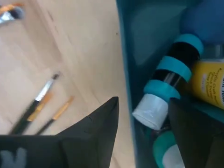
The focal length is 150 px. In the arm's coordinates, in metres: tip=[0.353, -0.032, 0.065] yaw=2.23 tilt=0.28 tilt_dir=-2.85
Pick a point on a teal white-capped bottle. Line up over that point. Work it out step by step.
Teal white-capped bottle: pixel (168, 86)
Spot straight below the gripper: (142, 105)
Offset right in the image ≈ 0.023 m
Offset up in the image ≈ 0.015 m
Image right, in the arm's axes = (cos(yaw), sin(yaw)) = (cos(2.23), sin(2.23)) = (-0.612, 0.790)
Image up, in the arm's axes = (-sin(yaw), cos(yaw)) = (-0.790, -0.612)
Move = offset right × image right + offset up × image up = 0.023 × (-0.612, 0.790) + 0.015 × (-0.790, -0.612) = (-0.026, 0.009) m
New position = tip + move = (0.353, -0.032) + (-0.026, 0.009) = (0.327, -0.023) m
Length of the move = √((-0.026)² + 0.009²) = 0.028 m
Lined up to begin with (within 0.02 m)? 0.028 ≥ 0.02, so no
